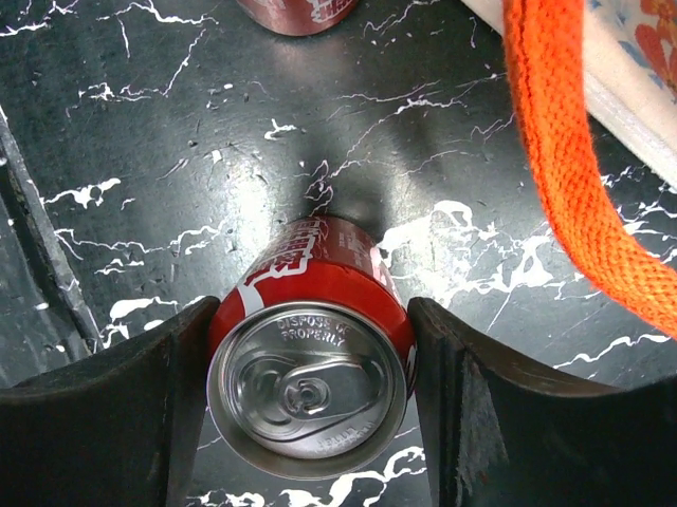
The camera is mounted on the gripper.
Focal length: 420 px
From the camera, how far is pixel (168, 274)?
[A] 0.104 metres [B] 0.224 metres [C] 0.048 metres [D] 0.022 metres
B
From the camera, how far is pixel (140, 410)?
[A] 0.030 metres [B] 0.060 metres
B
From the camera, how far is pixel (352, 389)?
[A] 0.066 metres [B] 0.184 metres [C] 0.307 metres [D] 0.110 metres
D
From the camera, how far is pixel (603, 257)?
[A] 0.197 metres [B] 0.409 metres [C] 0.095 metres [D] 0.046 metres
C
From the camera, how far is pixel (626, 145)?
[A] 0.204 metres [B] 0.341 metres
A
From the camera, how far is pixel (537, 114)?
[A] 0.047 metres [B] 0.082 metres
B
